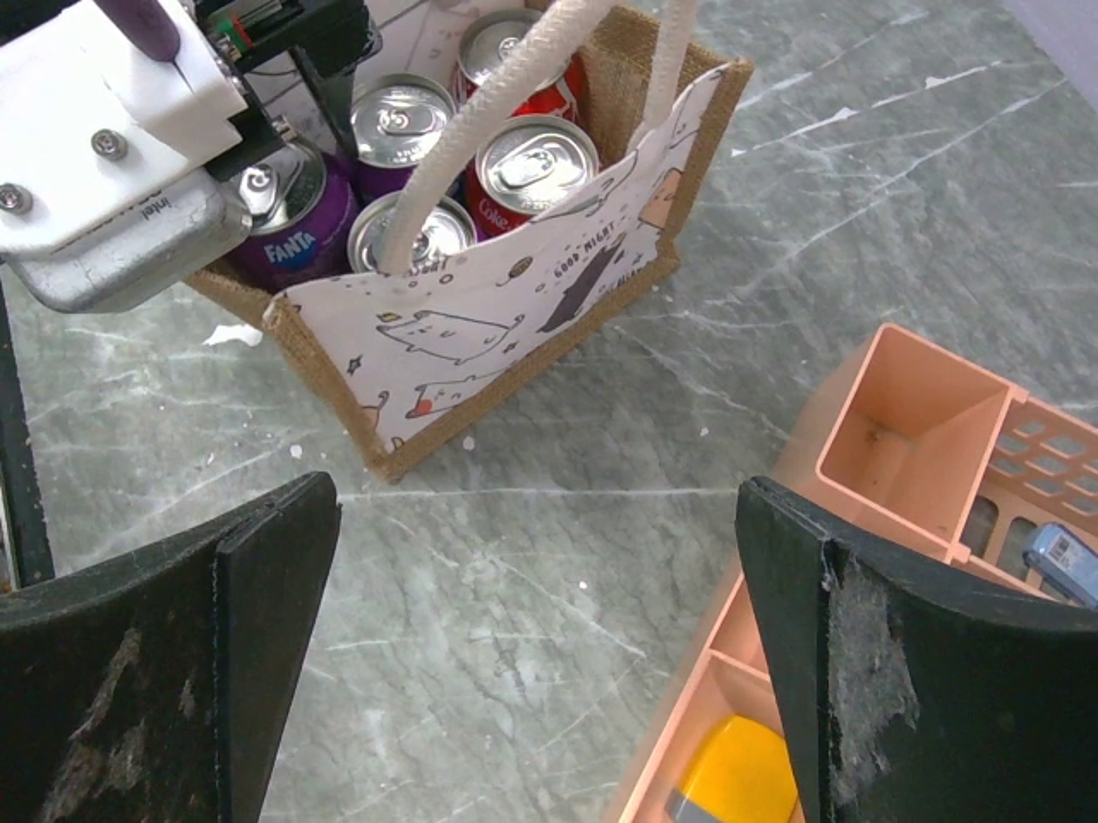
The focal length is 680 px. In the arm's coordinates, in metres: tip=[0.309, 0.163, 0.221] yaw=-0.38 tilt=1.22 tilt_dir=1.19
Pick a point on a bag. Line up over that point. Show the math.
Bag: pixel (414, 352)
Spot straight below the gripper: (548, 575)
Offset right in the image ≈ -0.056 m
Offset up in the image ≈ 0.081 m
Image right, in the arm's axes = (cos(yaw), sin(yaw)) = (cos(-0.38), sin(-0.38)) = (0.929, -0.371)
Image up, in the arm's axes = (-sin(yaw), cos(yaw)) = (0.371, 0.929)
Move = offset right * image right + offset up * image up = -0.056 * (0.929, -0.371) + 0.081 * (0.371, 0.929) = (-0.022, 0.096) m
Goal = tip + move = (0.309, 0.163) + (-0.022, 0.096) = (0.287, 0.259) m
Length of the move = sqrt((-0.022)^2 + 0.096^2) = 0.098 m
Lined up before moving (within 0.02 m)? 0.098 >= 0.02, so no
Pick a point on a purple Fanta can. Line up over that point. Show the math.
Purple Fanta can: pixel (299, 196)
Spot straight below the gripper: (548, 575)
Offset right in the image ≈ -0.101 m
Offset up in the image ≈ 0.134 m
Image right, in the arm's axes = (cos(yaw), sin(yaw)) = (cos(-0.38), sin(-0.38)) = (0.929, -0.371)
Image up, in the arm's axes = (-sin(yaw), cos(yaw)) = (0.371, 0.929)
Move = offset right * image right + offset up * image up = -0.101 * (0.929, -0.371) + 0.134 * (0.371, 0.929) = (-0.044, 0.162) m
Goal = tip + move = (0.309, 0.163) + (-0.044, 0.162) = (0.265, 0.325) m
Length of the move = sqrt((-0.044)^2 + 0.162^2) = 0.168 m
Lined up before moving (within 0.02 m)? 0.168 >= 0.02, so no
